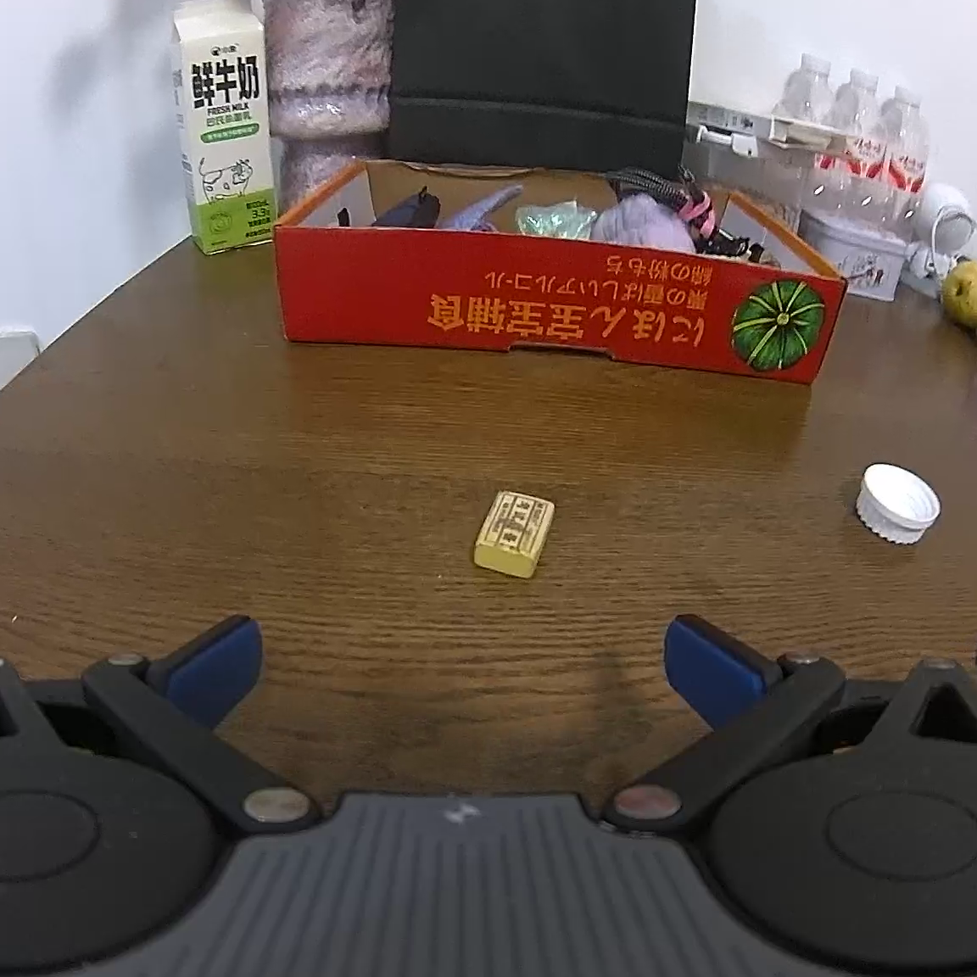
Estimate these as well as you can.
Consider two statements: the small yellow block at 512,533 is to the right of the cap at 894,506, and the small yellow block at 512,533 is to the left of the cap at 894,506. Which statement fails, the second claim or the first claim?
1. the second claim
2. the first claim
-> 2
Two claims: the cap at 894,506 is to the left of the small yellow block at 512,533, or the cap at 894,506 is to the right of the small yellow block at 512,533, from the camera's view. Which direction appears in the true claim: right or left?
1. left
2. right
-> 2
To centre the milk carton at 215,36 in the photo, should the camera be panned right or left?
1. left
2. right
-> 1
